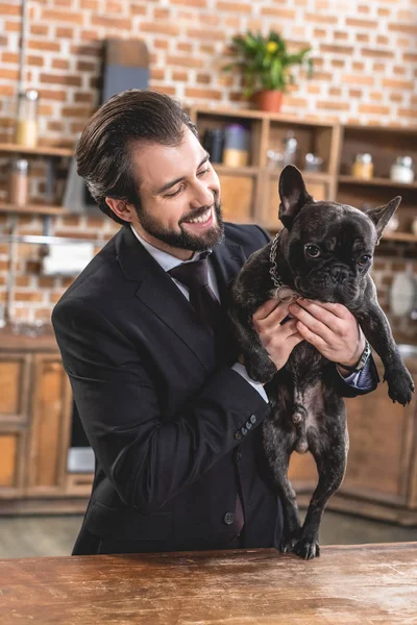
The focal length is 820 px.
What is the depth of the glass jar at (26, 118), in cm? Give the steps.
Opposite edges: (29, 88), (26, 148)
True size ≈ 33.9 cm
Apparent size = √((29 - 26)² + (148 - 88)²) = 60 px
Distance from the camera = focal length · true size / apparent size = 820 · 33.9 / 60 = 463.3 cm
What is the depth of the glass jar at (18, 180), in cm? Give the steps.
Opposite edges: (18, 158), (18, 206)
True size ≈ 27.7 cm
Apparent size = 206 - 158 = 48 px
Distance from the camera = focal length · true size / apparent size = 820 · 27.7 / 48 = 473.2 cm
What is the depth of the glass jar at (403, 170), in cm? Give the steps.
Opposite edges: (401, 156), (401, 183)
True size ≈ 17.4 cm
Apparent size = 183 - 156 = 27 px
Distance from the camera = focal length · true size / apparent size = 820 · 17.4 / 27 = 528.4 cm
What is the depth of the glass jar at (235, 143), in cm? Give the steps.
Opposite edges: (236, 124), (234, 167)
True size ≈ 26.4 cm
Apparent size = √((236 - 234)² + (167 - 124)²) = 43 px
Distance from the camera = focal length · true size / apparent size = 820 · 26.4 / 43 = 503.4 cm
